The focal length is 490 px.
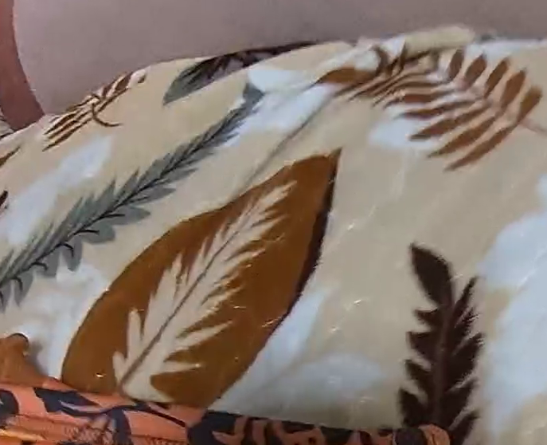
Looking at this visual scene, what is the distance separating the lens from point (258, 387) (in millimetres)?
185

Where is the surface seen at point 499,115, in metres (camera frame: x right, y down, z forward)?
(0.127, -0.068, 0.263)

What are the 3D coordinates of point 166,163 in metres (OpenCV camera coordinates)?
(-0.073, -0.041, 0.326)

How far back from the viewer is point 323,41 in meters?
0.44

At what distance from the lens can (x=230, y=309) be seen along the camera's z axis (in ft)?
0.71

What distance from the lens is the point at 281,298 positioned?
0.21m

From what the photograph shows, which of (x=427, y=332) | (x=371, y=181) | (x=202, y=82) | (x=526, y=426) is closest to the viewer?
(x=526, y=426)

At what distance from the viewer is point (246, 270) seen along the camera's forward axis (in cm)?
23.1

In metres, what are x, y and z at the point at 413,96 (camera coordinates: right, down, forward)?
(0.084, -0.083, 0.300)

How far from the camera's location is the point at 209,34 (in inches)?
18.08

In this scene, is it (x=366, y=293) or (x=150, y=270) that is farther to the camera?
(x=150, y=270)

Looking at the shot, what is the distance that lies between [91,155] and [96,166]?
27mm

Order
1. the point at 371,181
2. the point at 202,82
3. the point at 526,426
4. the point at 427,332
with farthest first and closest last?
the point at 202,82, the point at 371,181, the point at 427,332, the point at 526,426

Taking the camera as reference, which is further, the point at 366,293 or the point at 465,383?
the point at 366,293

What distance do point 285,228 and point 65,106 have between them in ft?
1.35

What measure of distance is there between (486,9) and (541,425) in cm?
38.5

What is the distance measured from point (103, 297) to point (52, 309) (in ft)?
0.13

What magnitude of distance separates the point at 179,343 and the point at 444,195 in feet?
0.46

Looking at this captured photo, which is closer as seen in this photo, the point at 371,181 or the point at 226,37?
the point at 371,181

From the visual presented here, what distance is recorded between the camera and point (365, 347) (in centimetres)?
18.1

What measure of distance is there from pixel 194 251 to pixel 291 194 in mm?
58

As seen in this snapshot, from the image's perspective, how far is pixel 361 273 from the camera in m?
0.21

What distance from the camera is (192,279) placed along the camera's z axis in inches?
9.41
